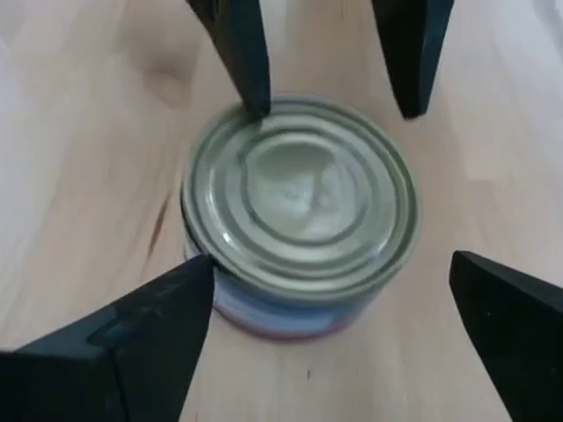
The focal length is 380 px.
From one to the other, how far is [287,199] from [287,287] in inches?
1.14

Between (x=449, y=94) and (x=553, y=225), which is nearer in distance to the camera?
(x=553, y=225)

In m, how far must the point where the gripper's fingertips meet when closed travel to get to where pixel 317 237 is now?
0.015

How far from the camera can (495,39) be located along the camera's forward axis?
0.846 ft

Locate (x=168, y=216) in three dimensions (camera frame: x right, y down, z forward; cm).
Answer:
(-4.6, 0.2, 15.8)

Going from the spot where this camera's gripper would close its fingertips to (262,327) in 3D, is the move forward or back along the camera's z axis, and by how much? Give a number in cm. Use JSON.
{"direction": "forward", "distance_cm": 2.4}

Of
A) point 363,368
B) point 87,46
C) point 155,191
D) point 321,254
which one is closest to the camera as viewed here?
point 321,254

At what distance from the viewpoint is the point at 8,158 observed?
162 mm

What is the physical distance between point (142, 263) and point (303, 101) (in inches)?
3.42

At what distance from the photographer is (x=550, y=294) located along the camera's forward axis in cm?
7.4

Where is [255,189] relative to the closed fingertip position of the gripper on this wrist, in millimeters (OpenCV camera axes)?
(-22, -26, 17)

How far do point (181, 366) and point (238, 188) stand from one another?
0.058 m

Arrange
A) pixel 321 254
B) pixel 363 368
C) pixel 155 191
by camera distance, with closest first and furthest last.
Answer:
pixel 321 254, pixel 363 368, pixel 155 191

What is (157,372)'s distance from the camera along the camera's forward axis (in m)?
0.076

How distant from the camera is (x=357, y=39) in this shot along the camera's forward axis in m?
0.235

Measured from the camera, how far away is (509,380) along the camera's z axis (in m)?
0.080

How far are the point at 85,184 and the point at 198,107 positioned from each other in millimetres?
65

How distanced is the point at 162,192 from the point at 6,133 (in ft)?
0.243

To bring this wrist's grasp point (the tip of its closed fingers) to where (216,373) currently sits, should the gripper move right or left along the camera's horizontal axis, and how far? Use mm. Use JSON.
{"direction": "left", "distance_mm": 36}

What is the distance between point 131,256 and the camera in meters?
0.148

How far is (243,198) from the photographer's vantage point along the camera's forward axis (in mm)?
124

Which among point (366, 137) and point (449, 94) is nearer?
point (366, 137)

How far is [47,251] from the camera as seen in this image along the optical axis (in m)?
0.145

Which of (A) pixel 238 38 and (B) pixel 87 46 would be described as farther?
(B) pixel 87 46

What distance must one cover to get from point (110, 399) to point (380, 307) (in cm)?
11.2

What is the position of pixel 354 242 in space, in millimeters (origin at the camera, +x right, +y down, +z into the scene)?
(23, 10, 120)

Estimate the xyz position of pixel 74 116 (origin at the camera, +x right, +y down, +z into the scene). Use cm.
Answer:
(-9.5, -4.3, 17.7)
